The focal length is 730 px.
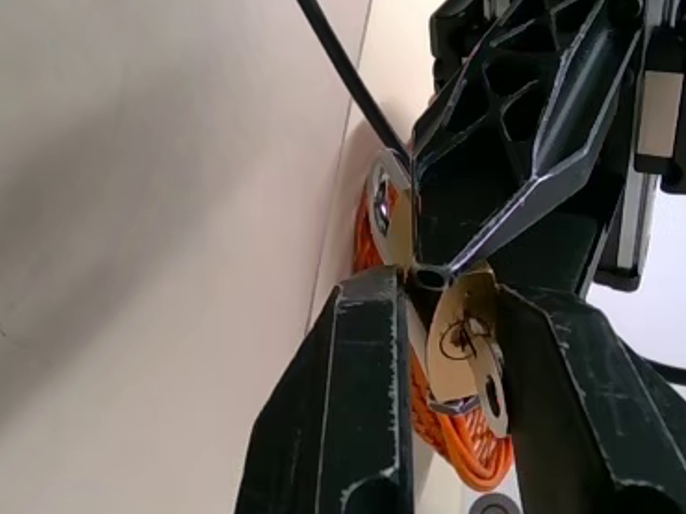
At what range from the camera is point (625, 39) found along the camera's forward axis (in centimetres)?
13.6

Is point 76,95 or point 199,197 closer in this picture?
point 76,95

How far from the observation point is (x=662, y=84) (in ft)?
0.48

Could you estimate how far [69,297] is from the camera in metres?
0.22

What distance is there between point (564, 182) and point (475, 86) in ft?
0.08

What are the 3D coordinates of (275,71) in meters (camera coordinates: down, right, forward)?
(-0.089, -0.032, 0.356)

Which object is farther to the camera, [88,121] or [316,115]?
[316,115]

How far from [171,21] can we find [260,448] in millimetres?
237

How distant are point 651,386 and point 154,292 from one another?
20.7 cm

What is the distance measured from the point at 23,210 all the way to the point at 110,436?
0.07m

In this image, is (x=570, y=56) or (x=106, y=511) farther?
(x=106, y=511)

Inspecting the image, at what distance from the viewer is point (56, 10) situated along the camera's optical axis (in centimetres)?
22.0

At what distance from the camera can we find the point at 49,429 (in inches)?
8.09

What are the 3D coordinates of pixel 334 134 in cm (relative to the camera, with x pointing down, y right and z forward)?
(-7.0, -0.4, 42.5)

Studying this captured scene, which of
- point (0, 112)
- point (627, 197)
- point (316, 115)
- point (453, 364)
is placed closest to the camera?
point (453, 364)

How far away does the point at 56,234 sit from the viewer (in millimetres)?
213

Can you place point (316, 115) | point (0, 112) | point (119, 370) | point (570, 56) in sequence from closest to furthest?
point (570, 56), point (0, 112), point (119, 370), point (316, 115)

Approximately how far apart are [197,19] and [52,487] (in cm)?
18.0

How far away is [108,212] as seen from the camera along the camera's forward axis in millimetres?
235

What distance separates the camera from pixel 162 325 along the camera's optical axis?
25.7 cm

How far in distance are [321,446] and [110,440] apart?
0.18m

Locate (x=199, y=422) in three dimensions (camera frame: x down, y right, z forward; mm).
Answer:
(61, -52, 274)

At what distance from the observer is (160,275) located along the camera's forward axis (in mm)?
258
